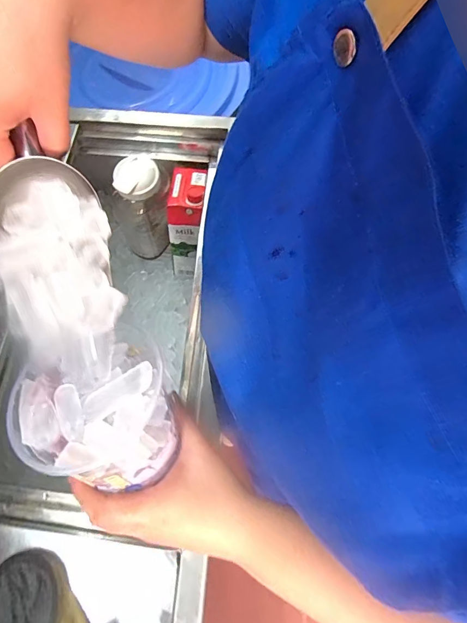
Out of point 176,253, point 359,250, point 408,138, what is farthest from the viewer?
point 176,253

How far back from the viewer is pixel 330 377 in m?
0.186

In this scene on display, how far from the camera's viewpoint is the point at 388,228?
15.1 cm

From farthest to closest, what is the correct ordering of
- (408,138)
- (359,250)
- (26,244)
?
(26,244), (359,250), (408,138)

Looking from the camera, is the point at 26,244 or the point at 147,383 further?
the point at 147,383

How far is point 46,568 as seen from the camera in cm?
37.4

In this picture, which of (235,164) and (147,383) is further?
(147,383)

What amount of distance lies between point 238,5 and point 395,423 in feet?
0.937

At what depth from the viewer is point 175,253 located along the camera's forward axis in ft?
2.208

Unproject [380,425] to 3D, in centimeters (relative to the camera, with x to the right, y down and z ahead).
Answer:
(5.9, 4.5, 16.8)

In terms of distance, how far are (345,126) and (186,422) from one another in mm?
258

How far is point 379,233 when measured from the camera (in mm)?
155

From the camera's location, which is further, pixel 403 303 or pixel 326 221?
pixel 326 221

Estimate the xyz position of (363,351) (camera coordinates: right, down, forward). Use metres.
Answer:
(0.054, 0.015, 0.167)

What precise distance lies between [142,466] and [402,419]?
188 mm

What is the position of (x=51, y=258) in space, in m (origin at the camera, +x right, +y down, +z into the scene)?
(-0.121, -0.036, 0.231)

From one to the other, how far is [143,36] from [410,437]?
288mm

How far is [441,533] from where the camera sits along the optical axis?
0.534ft

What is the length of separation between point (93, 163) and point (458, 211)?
0.641 meters

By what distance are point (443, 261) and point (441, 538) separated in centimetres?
10.6

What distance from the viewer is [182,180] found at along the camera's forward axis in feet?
1.943

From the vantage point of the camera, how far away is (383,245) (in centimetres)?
15.3

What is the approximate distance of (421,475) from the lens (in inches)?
6.34
